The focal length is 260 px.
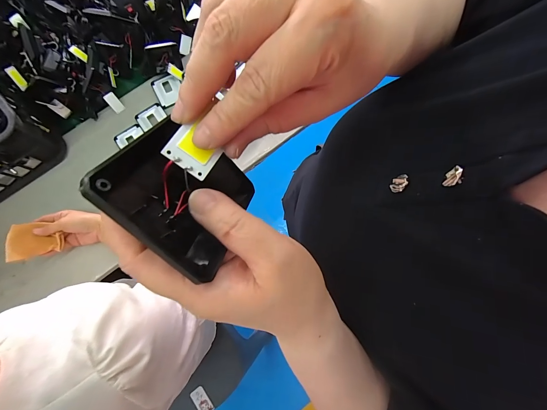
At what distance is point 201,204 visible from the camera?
0.432 ft

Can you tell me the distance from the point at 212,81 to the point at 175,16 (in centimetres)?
72.5

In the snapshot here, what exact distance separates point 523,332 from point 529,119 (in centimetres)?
11.0

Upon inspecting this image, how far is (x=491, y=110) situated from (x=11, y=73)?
0.82 m

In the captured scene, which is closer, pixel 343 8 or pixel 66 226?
pixel 343 8

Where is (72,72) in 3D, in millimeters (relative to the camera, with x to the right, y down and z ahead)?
(-484, -319, 636)

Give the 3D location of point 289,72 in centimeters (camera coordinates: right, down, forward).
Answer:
(0.6, -5.4, 10.8)

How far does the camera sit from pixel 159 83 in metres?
0.66

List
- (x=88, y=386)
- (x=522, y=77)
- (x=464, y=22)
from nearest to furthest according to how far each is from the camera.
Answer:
1. (x=522, y=77)
2. (x=464, y=22)
3. (x=88, y=386)

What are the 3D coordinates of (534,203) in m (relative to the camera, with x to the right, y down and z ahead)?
(0.140, -0.001, 0.142)

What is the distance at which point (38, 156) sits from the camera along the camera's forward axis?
596 mm

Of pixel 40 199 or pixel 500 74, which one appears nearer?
pixel 500 74

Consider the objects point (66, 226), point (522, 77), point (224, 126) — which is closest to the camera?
point (224, 126)

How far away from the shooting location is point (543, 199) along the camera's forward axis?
0.454 feet

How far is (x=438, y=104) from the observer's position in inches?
7.30

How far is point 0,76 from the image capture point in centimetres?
55.8

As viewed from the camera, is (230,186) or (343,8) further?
(230,186)

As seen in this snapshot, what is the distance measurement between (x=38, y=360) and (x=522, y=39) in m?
0.50

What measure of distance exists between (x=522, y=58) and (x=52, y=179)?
2.558 feet

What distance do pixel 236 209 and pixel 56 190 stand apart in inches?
25.68

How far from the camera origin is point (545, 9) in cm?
15.3

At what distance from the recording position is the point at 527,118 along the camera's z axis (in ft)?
0.47

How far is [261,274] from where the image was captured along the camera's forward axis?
12.9cm
